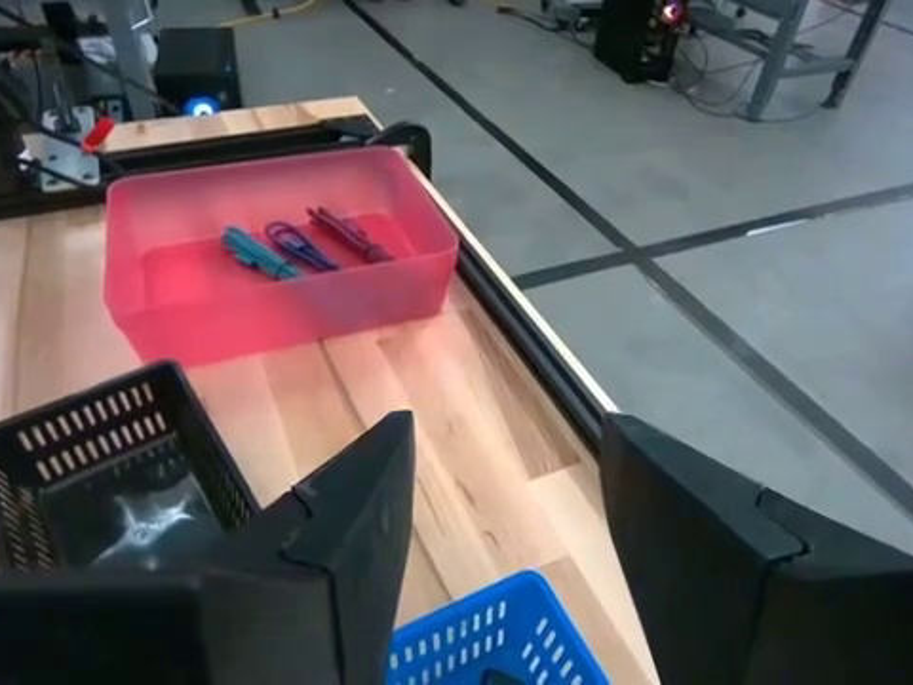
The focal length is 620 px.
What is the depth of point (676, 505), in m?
0.077
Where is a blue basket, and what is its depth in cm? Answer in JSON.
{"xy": [505, 630], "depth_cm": 31.0}
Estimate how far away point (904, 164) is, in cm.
273.0
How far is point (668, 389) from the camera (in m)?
1.648
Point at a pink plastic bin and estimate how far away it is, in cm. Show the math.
Location: (200, 311)
Endpoints: (106, 278), (455, 234)
Span in pixels = √((455 - 106)² + (278 - 234)²) = 352 px
True span ≈ 25.7 cm
Distance from the camera = focal length × true span / span in pixels = 620 × 25.7 / 352 = 45.3 cm
